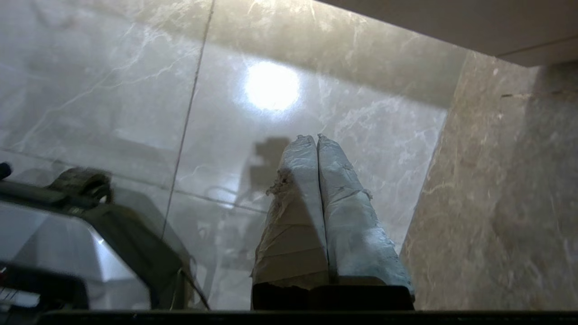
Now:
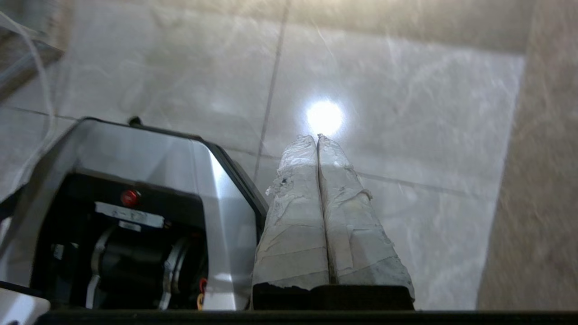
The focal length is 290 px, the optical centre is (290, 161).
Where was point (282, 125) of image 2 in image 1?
[199, 160]
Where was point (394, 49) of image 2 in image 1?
[324, 89]
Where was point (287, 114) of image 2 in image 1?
[205, 148]
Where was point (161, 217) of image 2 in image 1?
[37, 295]
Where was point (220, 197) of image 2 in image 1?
[106, 277]
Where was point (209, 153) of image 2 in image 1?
[92, 232]
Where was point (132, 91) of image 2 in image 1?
[11, 104]
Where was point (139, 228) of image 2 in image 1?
[7, 308]
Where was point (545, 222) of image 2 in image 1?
[434, 284]
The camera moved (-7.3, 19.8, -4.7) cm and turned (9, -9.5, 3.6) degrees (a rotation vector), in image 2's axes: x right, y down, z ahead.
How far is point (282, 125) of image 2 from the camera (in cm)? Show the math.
Same point in image 1: (199, 160)
Lens distortion: small
Corrected for the turn = (199, 160) rotated by (-9, 9.5, -3.6) degrees = (250, 209)
Parallax in y = 209 − 125 = 84 px
Pixels from centre = 209 − 161 = 48 px
Depth = (focal length × move down − pixels from centre × move ahead) / parallax = (290 × 19.8 − 48 × (-4.7)) / 84 = (5742 − (-225.6)) / 84 = 5967.6 / 84 = 71.0 cm
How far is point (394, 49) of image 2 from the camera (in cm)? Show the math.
Same point in image 1: (324, 89)
Lens distortion: small
Corrected for the turn = (324, 89) rotated by (-9, 9.5, -3.6) degrees = (369, 131)
Parallax in y = 131 − 49 = 82 px
Pixels from centre = 131 − 161 = -30 px
Depth = (focal length × move down − pixels from centre × move ahead) / parallax = (290 × 19.8 − (-30) × (-4.7)) / 82 = (5742 − 141) / 82 = 5601 / 82 = 68.3 cm
